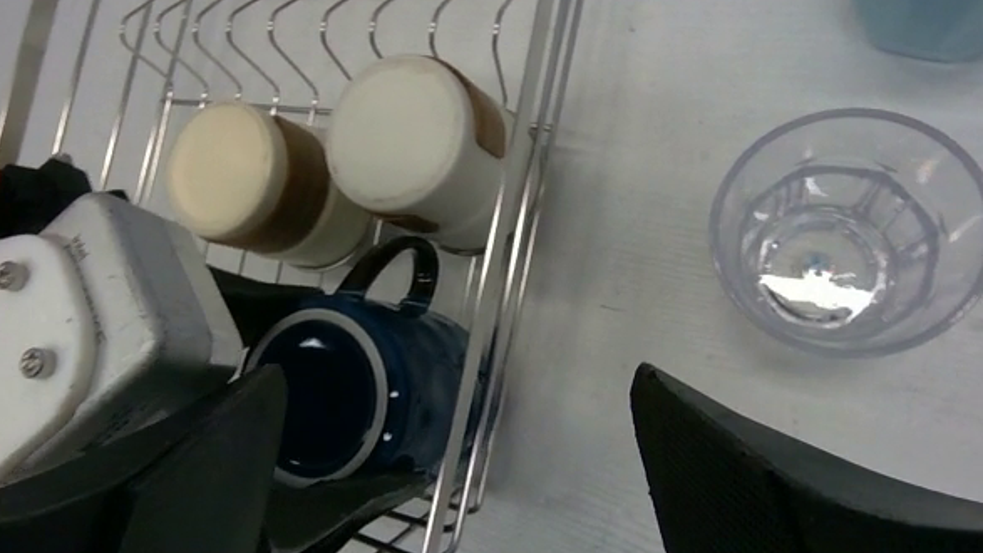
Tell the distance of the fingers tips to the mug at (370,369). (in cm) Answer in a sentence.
I'd put it at 10.2 cm.
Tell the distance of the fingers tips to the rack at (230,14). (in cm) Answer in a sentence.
I'd put it at 39.6 cm.
